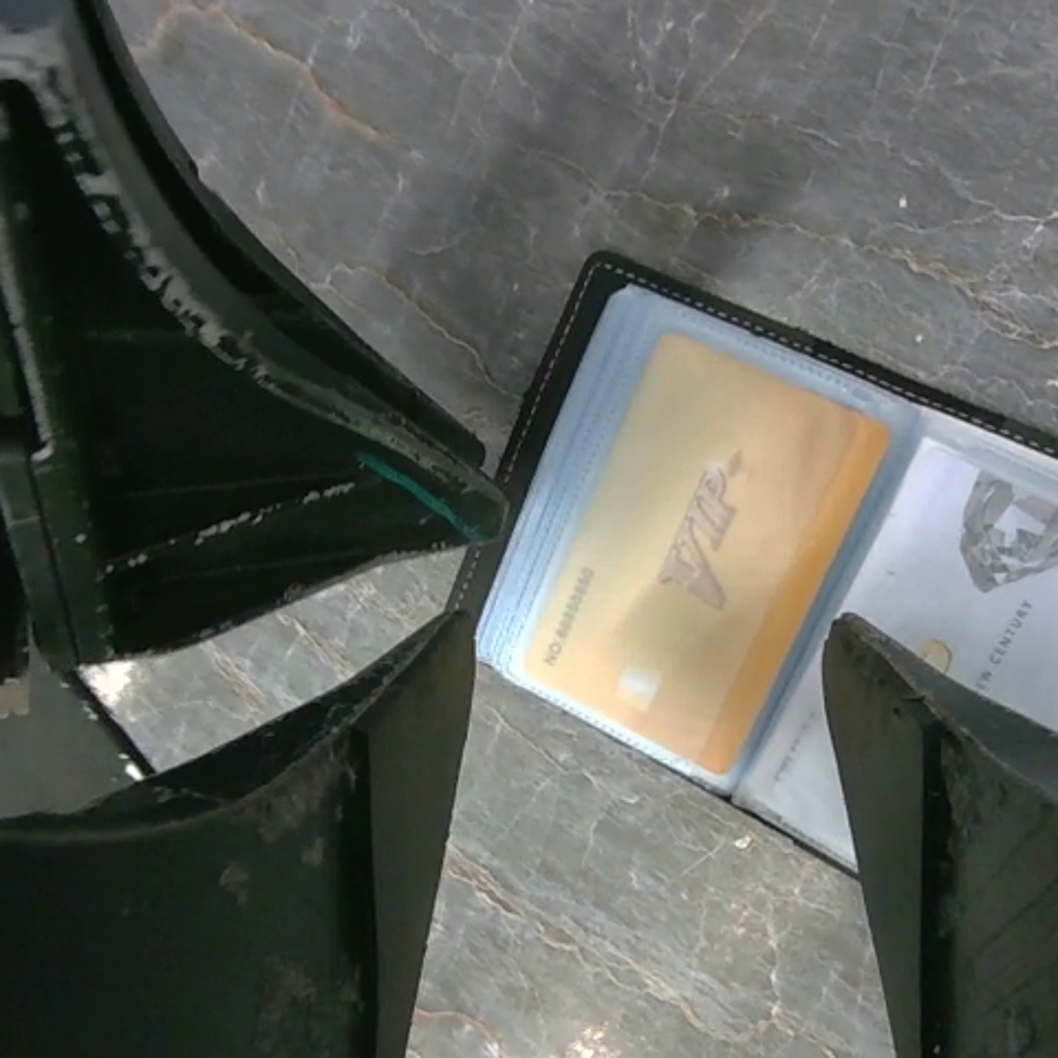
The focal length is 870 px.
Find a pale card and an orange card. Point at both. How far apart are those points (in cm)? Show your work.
Pale card: pixel (1037, 583), depth ≈ 17.3 cm
Orange card: pixel (706, 554), depth ≈ 19.1 cm
Offset across the image ≈ 6.6 cm
Depth offset = 19.1 − 17.3 = 1.8 cm
Distance = √(offset across the image² + depth offset²) = √(6.6² + 1.8²) = 6.8 cm
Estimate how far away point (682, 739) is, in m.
0.20
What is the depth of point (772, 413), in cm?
18.5
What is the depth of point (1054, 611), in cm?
17.3
